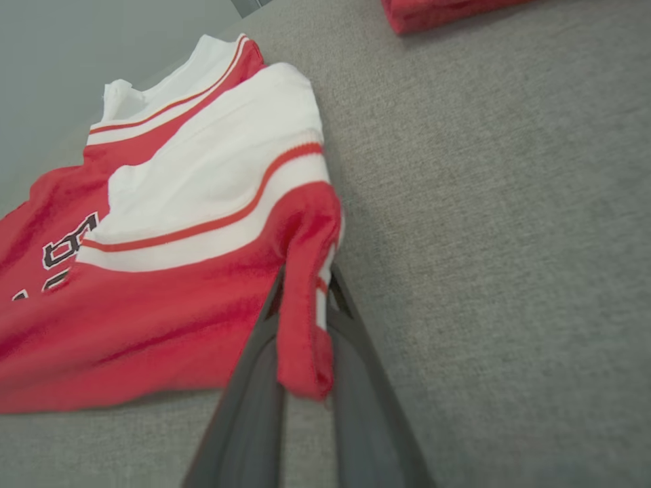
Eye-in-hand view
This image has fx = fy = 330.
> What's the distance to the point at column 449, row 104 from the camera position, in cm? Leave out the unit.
13.3
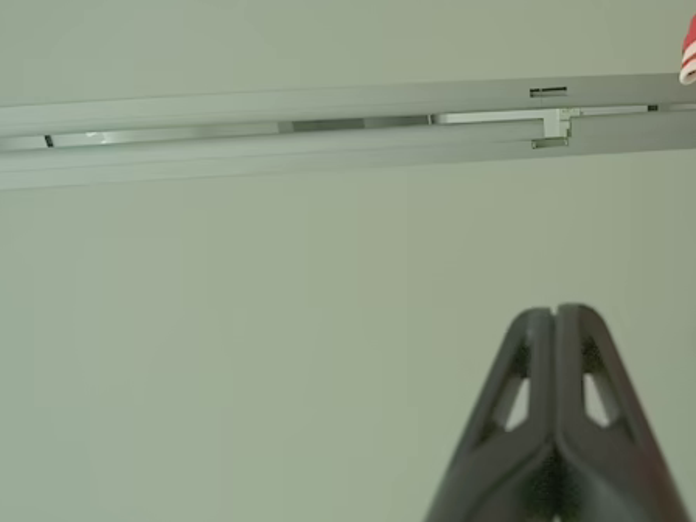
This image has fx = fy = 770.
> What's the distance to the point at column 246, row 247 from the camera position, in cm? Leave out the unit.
55.2
